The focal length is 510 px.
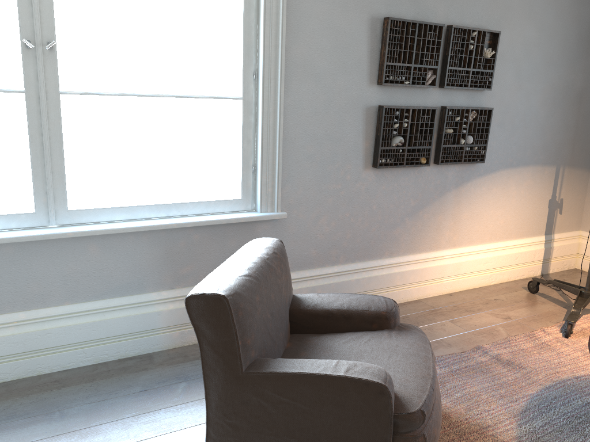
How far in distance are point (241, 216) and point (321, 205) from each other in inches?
23.0

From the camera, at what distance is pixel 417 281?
3.86 meters

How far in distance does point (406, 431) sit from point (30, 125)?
7.17 ft

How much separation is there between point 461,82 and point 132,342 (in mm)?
2778

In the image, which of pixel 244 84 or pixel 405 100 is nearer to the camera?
pixel 244 84

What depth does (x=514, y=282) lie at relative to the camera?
4.36 m

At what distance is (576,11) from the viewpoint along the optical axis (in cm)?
409

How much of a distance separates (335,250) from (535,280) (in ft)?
5.72

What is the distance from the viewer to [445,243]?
397 centimetres

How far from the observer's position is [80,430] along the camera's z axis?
227cm

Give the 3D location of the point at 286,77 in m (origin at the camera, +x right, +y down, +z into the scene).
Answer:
(-0.05, -0.83, 3.04)

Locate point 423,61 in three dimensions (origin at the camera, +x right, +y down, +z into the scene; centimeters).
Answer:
(86, -104, 340)

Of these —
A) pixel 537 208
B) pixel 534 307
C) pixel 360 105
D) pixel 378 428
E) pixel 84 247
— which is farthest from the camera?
pixel 537 208

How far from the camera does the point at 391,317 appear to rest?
92.8 inches

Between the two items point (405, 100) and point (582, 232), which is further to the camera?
point (582, 232)

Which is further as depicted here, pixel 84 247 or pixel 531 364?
pixel 531 364

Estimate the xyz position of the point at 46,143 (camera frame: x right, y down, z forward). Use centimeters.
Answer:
(-123, -37, 254)

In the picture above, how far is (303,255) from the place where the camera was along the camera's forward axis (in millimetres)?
3373

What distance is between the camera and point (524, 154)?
4173mm

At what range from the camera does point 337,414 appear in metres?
1.79

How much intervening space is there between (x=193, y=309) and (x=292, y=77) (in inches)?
67.8

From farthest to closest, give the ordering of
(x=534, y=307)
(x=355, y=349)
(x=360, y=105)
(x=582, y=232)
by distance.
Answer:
(x=582, y=232)
(x=534, y=307)
(x=360, y=105)
(x=355, y=349)

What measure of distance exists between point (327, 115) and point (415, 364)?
1.73 meters
